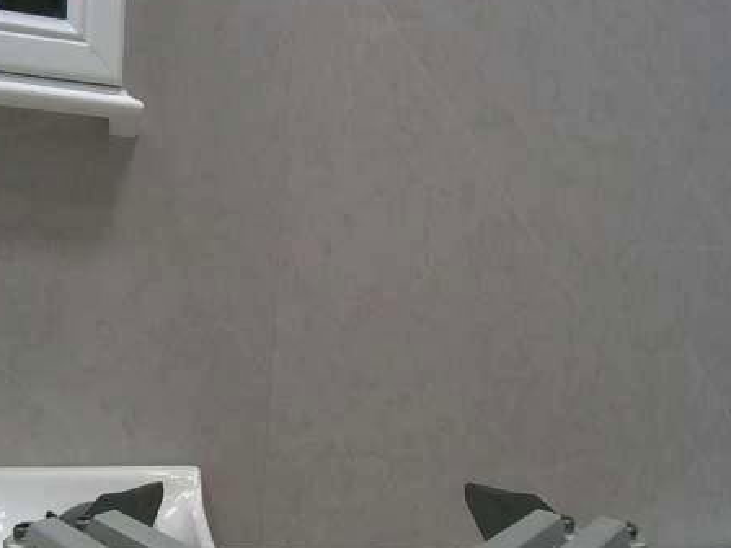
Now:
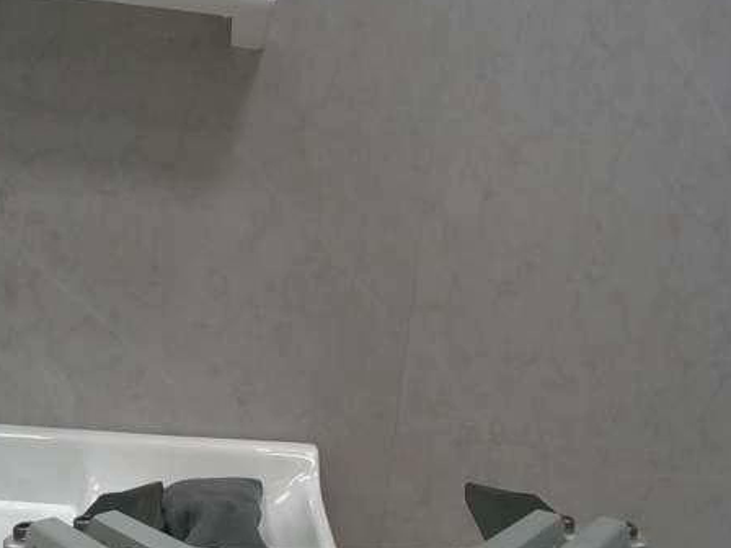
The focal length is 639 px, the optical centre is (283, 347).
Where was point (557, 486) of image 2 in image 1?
[402, 489]
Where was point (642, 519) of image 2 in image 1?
hidden
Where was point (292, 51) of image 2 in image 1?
[161, 139]
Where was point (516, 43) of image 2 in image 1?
[342, 132]
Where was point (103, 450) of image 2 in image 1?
[7, 484]
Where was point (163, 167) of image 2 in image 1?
[54, 235]
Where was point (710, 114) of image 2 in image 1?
[494, 186]
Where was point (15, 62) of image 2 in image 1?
out of view
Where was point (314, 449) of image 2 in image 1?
[196, 469]
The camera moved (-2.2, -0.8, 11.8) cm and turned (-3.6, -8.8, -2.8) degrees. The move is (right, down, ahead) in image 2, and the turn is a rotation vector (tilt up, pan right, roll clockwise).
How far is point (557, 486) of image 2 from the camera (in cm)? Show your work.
Same point in image 1: (402, 489)
Lens distortion: small
Without the rotation = (402, 489) rotated by (3.6, 8.8, 2.8) degrees = (499, 460)
Shift in x = 499 - 557 = -58 px
Pixels from centre = 499 - 283 = 216 px
Depth = (focal length × move right - pixels from centre × move ahead) / shift = (639 × (-2.2) - 216 × 11.8) / (-58) = (-1405.8 - 2548.8) / (-58) = -3954.6 / (-58) = 68.2 cm
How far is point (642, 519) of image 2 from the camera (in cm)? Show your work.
Same point in image 1: hidden, so can't triangulate
Estimated depth ≈ 70.0 cm
